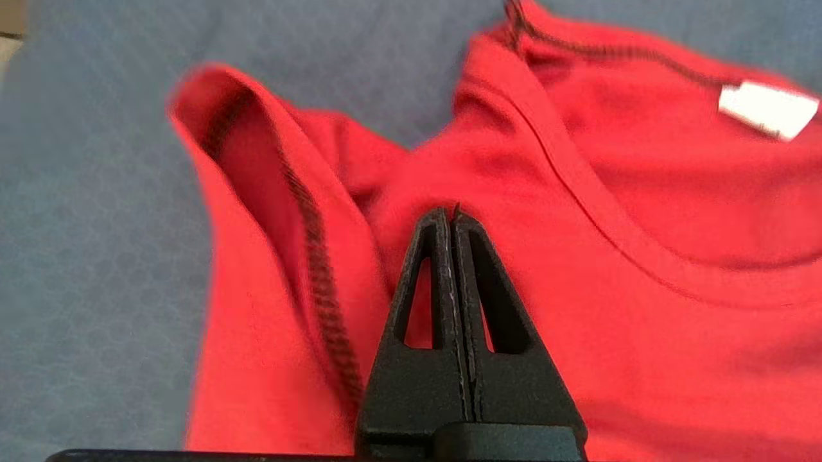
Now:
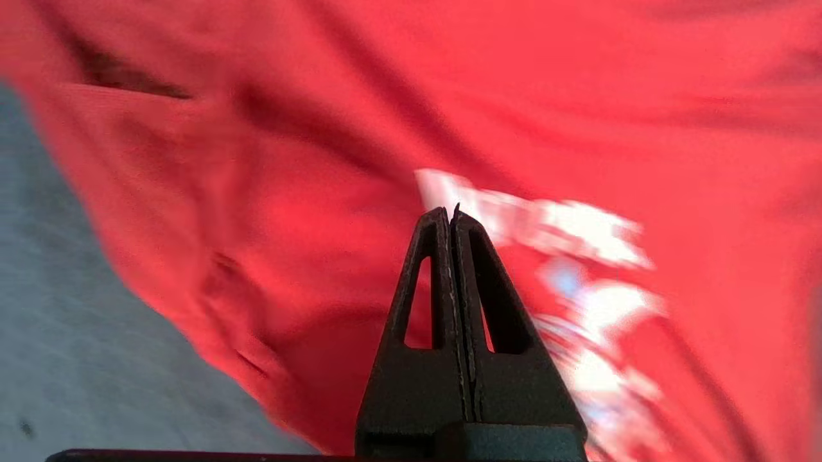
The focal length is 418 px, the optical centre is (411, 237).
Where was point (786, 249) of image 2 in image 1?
out of view
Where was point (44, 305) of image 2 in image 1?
out of view
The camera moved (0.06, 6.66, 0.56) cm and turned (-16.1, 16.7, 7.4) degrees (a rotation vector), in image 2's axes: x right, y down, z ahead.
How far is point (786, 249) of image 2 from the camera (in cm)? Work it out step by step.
In image 1: out of view, so can't triangulate
Estimated depth ≈ 22.8 cm
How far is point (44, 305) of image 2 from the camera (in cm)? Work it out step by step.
In image 1: out of view, so can't triangulate
Estimated depth ≈ 12.9 cm
